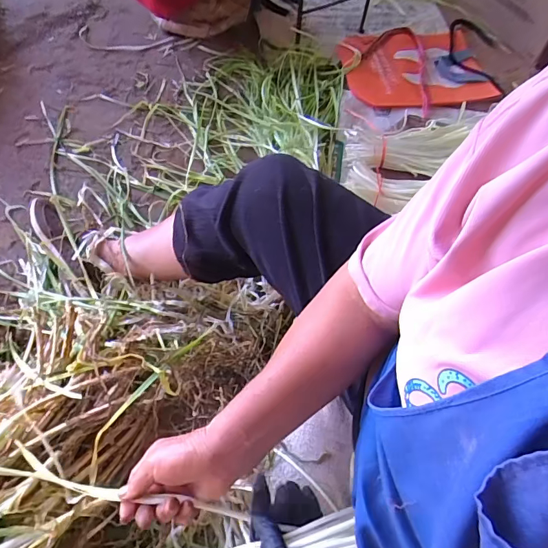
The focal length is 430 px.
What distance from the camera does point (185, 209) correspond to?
2.123ft

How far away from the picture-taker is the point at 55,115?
102.3 centimetres

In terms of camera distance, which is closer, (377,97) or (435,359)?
(435,359)

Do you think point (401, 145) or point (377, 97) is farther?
point (377, 97)

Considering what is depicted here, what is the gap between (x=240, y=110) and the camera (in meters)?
1.07

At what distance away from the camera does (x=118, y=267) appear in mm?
746

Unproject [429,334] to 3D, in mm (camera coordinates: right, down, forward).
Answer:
(99, 39, 272)

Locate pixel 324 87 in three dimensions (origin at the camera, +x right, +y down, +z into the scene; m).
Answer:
(0.134, -0.492, 1.122)

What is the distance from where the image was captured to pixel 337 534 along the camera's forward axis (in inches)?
15.87

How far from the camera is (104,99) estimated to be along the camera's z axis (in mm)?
1080

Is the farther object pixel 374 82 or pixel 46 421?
pixel 374 82

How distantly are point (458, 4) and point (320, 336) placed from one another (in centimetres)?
145.4

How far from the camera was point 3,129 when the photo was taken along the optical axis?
1.01 meters

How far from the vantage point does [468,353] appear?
24.7 centimetres

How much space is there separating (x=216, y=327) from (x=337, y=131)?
1.915ft

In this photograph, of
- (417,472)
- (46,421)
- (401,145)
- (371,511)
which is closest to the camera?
(417,472)

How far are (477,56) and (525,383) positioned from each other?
1.32 meters

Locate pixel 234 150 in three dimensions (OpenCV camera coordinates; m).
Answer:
(-0.093, -0.288, 0.994)

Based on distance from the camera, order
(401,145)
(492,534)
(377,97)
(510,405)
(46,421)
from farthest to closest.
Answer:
(377,97) → (401,145) → (46,421) → (510,405) → (492,534)

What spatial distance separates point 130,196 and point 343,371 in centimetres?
69.8

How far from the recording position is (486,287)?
0.777 feet

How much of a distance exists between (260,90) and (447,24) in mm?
696

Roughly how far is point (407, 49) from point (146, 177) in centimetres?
84.4
